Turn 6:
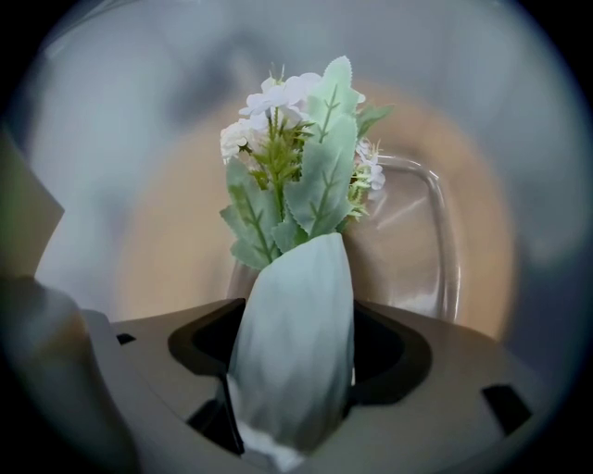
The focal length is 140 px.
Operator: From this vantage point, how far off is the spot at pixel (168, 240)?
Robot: I'd estimate 0.164 m.
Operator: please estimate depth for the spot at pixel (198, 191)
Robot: Approximately 0.186 m.
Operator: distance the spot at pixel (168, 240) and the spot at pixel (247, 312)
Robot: approx 0.198 m
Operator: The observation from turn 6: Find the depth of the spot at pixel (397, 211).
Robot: It's about 0.124 m away.
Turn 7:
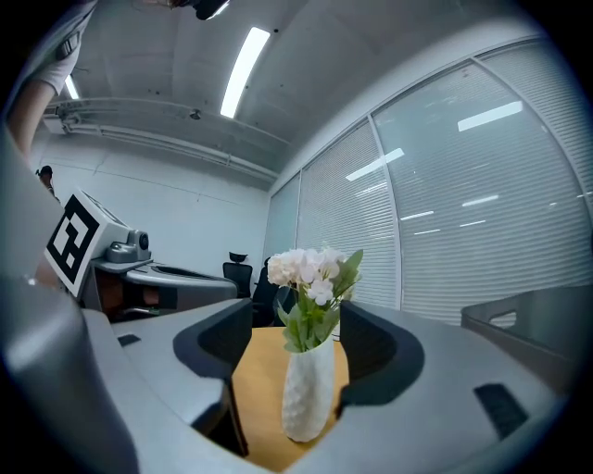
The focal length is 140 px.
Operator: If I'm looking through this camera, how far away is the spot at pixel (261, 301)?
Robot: About 1.572 m.
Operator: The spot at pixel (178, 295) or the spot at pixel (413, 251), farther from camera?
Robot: It would be the spot at pixel (413, 251).
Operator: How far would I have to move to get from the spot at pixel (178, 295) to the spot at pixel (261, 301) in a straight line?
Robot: Somewhere around 1.721 m.
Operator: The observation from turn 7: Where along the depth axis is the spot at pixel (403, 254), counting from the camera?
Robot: 0.662 m from the camera.
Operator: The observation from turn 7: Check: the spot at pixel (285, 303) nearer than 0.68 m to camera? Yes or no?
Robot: No.
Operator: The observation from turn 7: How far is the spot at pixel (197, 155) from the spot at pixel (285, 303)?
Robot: I'd say 2.712 m.
